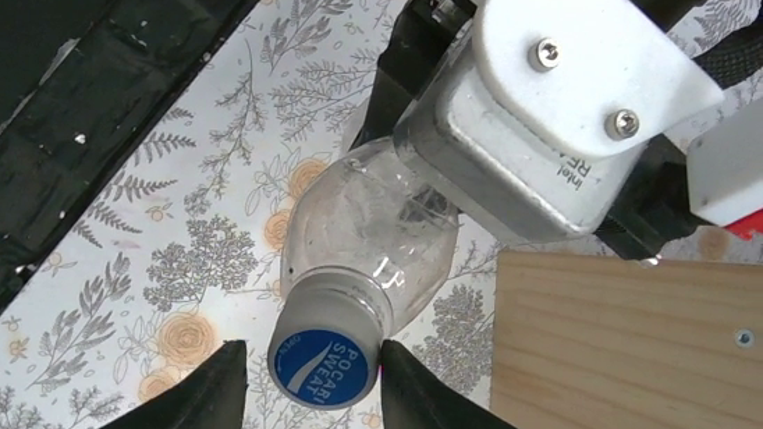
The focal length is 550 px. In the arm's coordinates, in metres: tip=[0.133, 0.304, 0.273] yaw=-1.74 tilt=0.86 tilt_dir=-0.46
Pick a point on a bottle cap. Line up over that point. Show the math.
Bottle cap: pixel (325, 346)
Spot straight below the gripper: (312, 353)
Gap right in the image ≈ -0.001 m
Gap up in the image ≈ 0.004 m
Image right, in the arm's axes = (cos(yaw), sin(yaw)) = (cos(-1.74), sin(-1.74)) = (-0.168, -0.986)
Image up, in the arm's axes = (-sin(yaw), cos(yaw)) = (0.986, -0.168)
Move = gap right * image right + gap up * image up = -0.001 * (-0.168, -0.986) + 0.004 * (0.986, -0.168) = (0.004, 0.000) m
Goal = tip + move = (0.133, 0.304) + (0.004, 0.000) = (0.137, 0.304) m
Length of the move = sqrt(0.004^2 + 0.000^2) = 0.004 m
Lined up before moving (within 0.02 m)? 0.004 < 0.02, so yes
